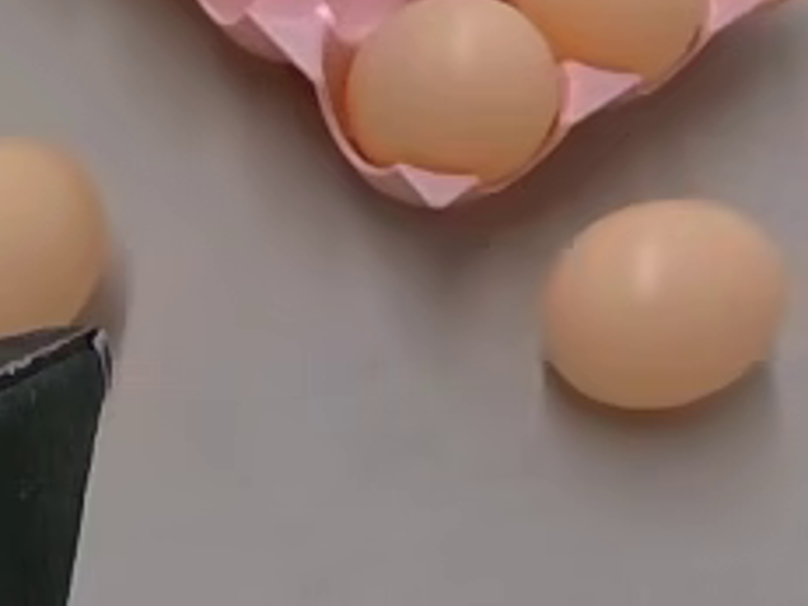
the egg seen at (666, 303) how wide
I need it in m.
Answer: 0.043 m
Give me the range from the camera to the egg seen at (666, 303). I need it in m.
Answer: 0.243 m
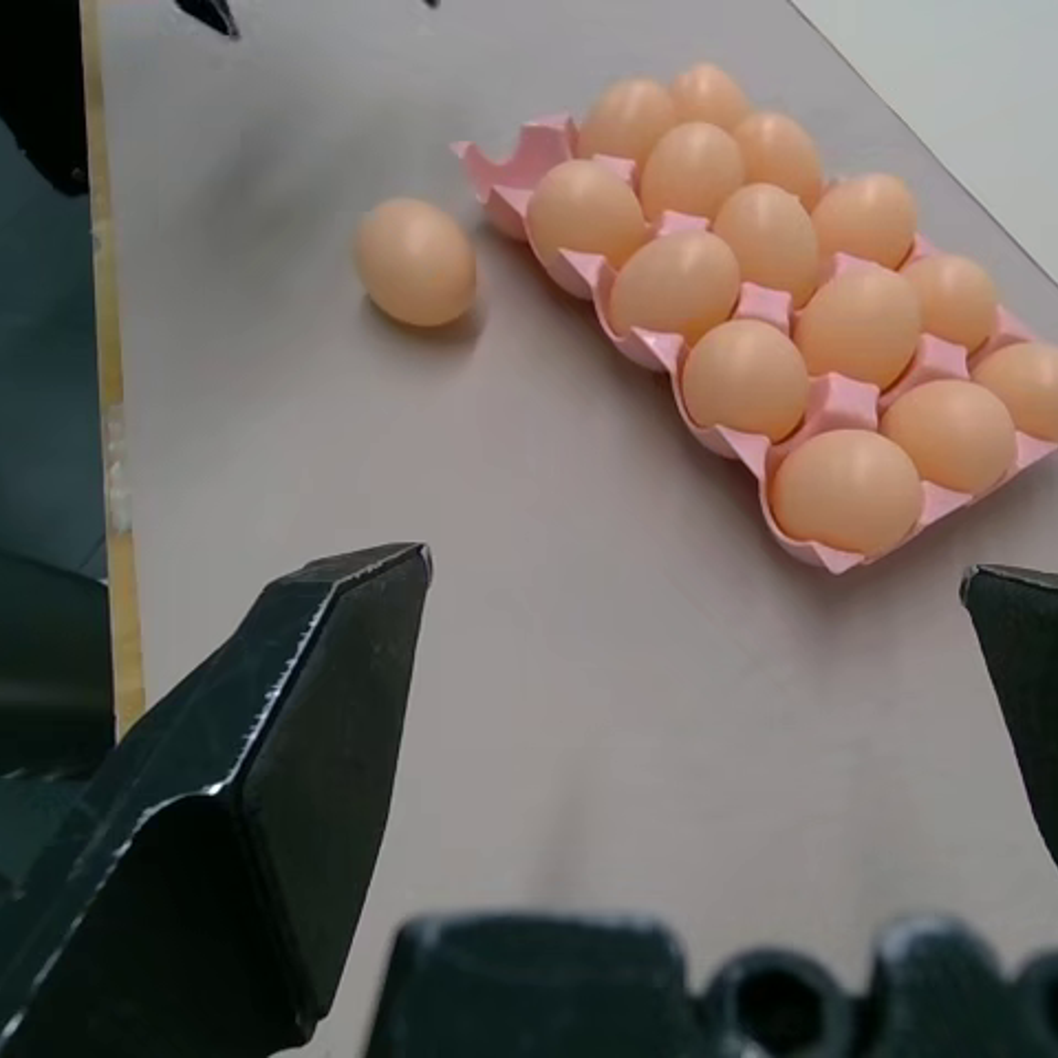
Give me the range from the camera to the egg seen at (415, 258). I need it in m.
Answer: 0.287 m
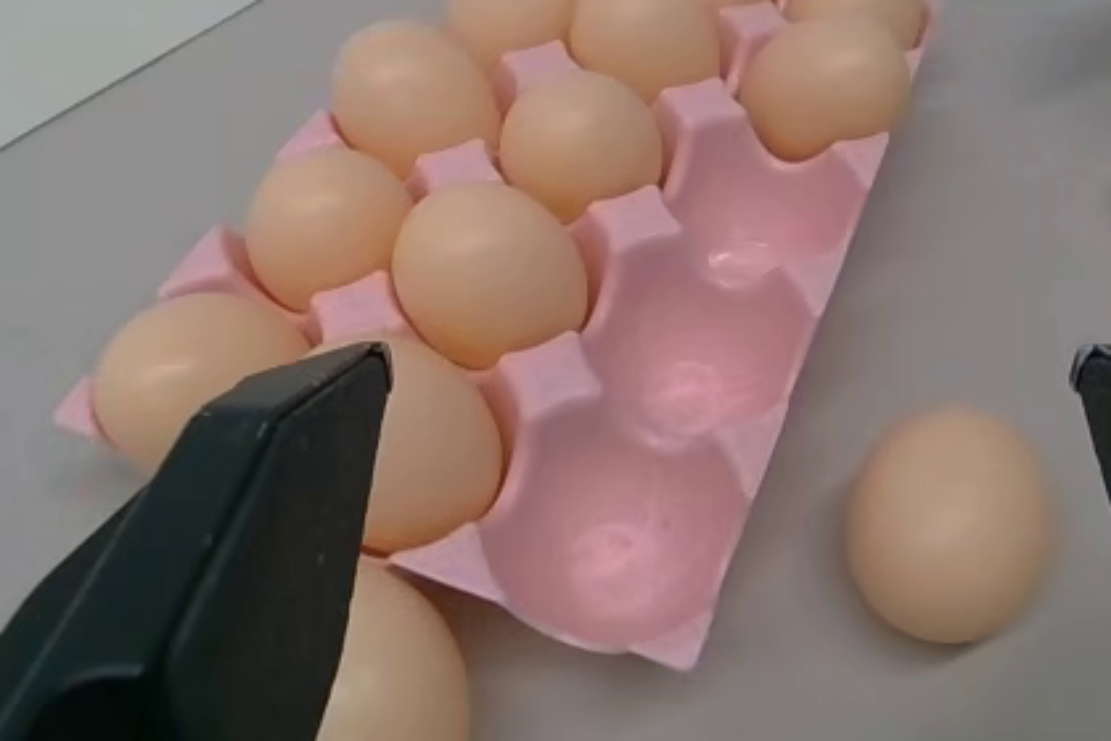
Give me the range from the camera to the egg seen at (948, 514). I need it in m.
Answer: 0.184 m
